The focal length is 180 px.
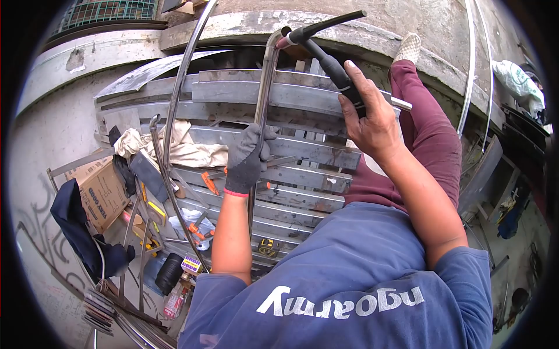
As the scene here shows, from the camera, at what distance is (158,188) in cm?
57.6

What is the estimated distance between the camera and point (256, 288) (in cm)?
24.7

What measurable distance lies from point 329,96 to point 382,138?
13.1 centimetres

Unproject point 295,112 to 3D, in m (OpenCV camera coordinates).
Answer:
(0.027, -0.148, 0.381)

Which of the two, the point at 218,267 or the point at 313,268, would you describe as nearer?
the point at 313,268

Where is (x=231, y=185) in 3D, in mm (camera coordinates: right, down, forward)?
(-110, 14, 367)

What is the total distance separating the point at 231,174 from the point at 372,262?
31.5 cm

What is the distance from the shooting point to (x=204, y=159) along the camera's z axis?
0.475 metres

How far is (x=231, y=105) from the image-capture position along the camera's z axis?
0.396 meters

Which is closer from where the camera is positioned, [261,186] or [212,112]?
[212,112]

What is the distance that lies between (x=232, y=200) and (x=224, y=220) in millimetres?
51

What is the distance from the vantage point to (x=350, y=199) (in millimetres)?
540

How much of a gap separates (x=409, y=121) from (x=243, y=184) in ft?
2.003

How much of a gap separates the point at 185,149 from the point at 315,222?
45.6cm

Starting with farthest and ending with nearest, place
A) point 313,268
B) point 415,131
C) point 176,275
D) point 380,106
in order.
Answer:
1. point 176,275
2. point 415,131
3. point 313,268
4. point 380,106

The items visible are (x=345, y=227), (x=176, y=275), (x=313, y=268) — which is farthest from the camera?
(x=176, y=275)

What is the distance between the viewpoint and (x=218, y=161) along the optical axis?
48.0 centimetres

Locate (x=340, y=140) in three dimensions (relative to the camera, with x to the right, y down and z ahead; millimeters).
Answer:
(141, -95, 423)

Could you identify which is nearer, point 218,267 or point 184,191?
point 218,267

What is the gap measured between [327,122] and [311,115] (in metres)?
0.040

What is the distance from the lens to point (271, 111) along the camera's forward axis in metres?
0.391

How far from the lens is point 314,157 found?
1.427 feet

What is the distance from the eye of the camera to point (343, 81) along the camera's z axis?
0.764 ft
